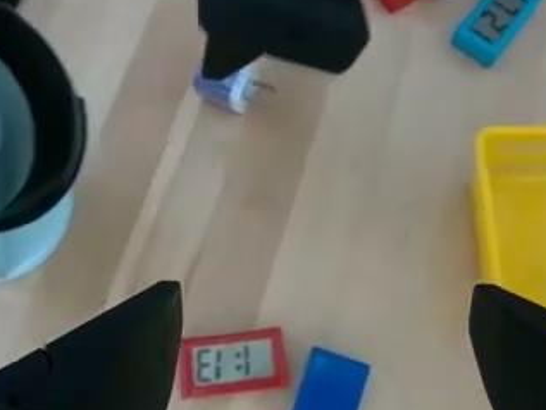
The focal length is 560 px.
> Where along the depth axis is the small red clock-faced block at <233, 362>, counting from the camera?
About 32.4 centimeters.
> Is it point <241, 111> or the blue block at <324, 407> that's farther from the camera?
Point <241, 111>.
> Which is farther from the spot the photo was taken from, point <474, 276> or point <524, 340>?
Point <474, 276>.
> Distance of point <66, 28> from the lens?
About 40.7 centimeters.
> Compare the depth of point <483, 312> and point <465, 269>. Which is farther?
Point <465, 269>.
